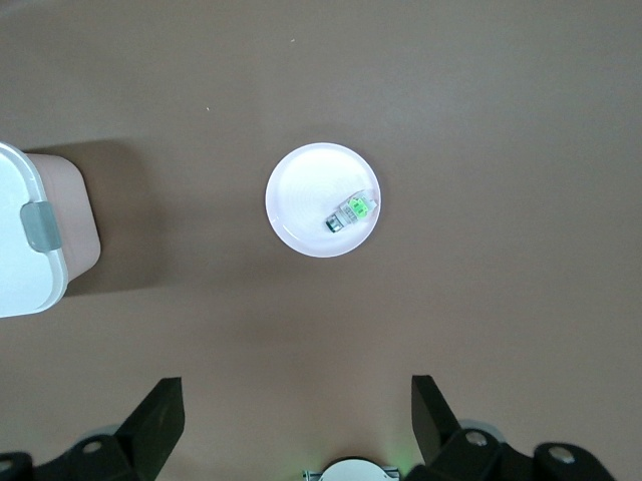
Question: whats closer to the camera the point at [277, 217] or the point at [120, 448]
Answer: the point at [120, 448]

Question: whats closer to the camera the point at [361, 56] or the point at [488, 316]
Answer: the point at [361, 56]

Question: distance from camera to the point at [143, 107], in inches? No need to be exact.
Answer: around 24 inches

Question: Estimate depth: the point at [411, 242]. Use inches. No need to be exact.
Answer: around 25 inches

